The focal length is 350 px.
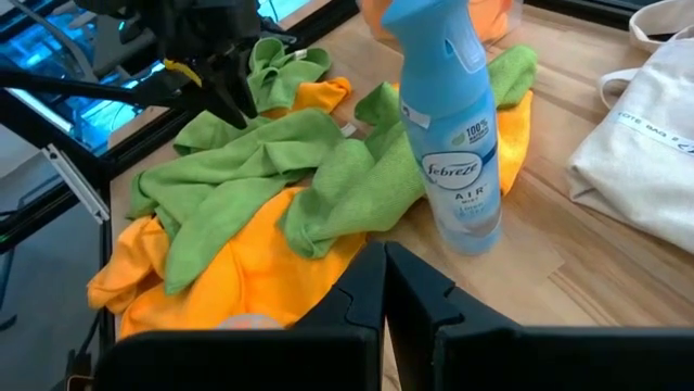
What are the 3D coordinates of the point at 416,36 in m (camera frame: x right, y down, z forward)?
(0.031, -0.079, 0.173)

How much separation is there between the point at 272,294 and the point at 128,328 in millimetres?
191

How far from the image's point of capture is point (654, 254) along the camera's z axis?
0.279 metres

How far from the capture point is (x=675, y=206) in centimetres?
26.8

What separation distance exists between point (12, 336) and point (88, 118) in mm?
2279

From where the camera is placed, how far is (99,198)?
1.949 ft

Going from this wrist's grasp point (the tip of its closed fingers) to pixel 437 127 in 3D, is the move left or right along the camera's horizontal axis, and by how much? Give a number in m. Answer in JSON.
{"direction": "right", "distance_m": 0.039}

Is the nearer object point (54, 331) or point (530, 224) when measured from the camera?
point (530, 224)

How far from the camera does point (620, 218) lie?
0.296 metres

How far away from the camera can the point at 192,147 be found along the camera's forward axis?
0.566 meters

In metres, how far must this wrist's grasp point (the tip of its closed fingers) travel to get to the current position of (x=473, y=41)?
0.127

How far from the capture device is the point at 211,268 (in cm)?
39.1

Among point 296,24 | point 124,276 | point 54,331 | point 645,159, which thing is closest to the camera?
point 645,159

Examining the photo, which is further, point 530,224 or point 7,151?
point 7,151

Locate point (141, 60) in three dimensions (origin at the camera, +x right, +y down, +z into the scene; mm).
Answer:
(-554, -354, 909)

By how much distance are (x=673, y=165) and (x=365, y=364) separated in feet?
1.165

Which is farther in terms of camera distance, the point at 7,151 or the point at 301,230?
the point at 7,151

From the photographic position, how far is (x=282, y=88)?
541mm

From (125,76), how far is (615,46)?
1051 mm

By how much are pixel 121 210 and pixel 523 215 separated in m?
0.604

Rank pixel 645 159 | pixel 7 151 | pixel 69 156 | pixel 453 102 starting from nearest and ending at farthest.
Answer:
pixel 453 102
pixel 645 159
pixel 69 156
pixel 7 151

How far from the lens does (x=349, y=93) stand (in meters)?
0.542

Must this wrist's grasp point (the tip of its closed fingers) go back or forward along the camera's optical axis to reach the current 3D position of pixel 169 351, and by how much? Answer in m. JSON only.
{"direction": "back", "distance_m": 0.076}

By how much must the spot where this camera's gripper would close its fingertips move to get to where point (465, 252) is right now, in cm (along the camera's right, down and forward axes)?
(9.4, 3.4, 22.0)

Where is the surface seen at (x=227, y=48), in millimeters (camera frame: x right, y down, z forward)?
(-136, -159, 376)

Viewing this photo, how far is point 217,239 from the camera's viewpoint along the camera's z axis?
1.338 ft
